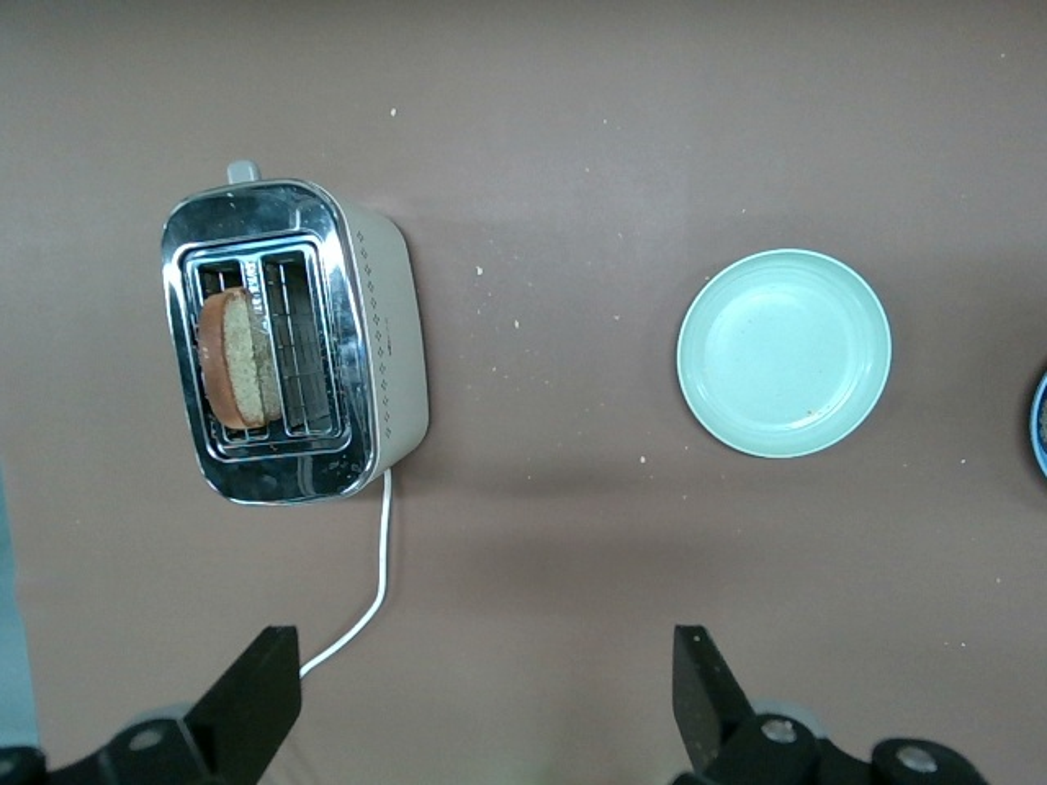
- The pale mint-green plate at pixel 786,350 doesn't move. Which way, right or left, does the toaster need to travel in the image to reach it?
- right
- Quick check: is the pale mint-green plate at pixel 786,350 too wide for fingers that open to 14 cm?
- yes
